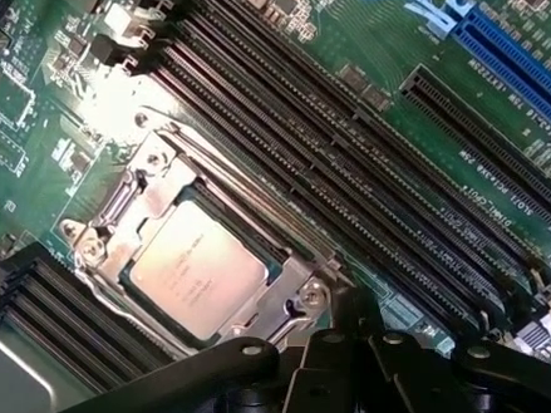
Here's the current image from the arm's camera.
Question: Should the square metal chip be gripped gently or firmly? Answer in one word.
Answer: Gently

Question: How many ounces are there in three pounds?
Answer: There are 48 ounces in three pounds.

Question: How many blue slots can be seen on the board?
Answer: One blue slot

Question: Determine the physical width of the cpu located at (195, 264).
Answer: Roughly 4.3 cm.

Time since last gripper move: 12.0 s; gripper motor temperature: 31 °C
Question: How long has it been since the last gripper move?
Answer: 12.0 seconds

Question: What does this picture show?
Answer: A black gripper is over a green computer motherboard with a processor in its socket and long black slots beside it.

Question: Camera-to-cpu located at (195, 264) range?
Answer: Roughly 16.8 cm.

